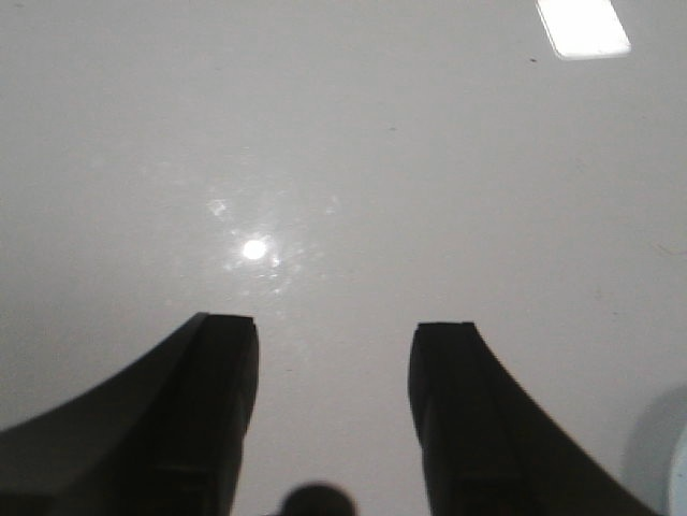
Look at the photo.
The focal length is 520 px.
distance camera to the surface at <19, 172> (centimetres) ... 43.7
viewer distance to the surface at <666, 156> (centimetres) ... 47.4
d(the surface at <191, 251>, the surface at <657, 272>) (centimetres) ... 36.5
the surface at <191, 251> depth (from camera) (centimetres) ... 40.9
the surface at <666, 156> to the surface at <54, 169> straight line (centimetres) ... 52.9
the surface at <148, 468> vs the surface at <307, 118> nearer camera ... surface at <148, 468>
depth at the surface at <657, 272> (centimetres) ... 41.7
